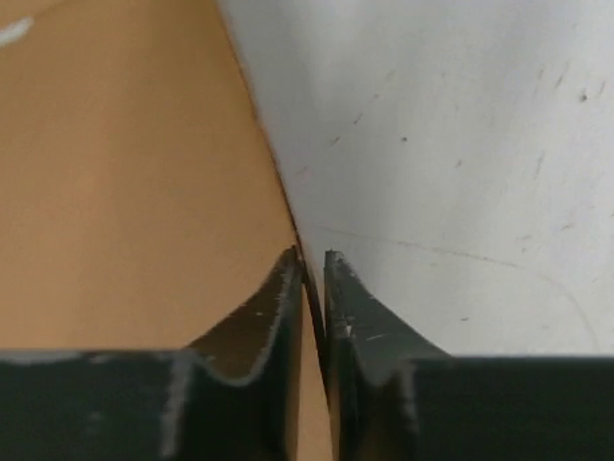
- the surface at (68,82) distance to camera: 176 millimetres
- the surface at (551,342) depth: 192 millimetres
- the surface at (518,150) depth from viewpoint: 181 millimetres
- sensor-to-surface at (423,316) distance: 192 millimetres
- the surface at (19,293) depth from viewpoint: 191 millimetres
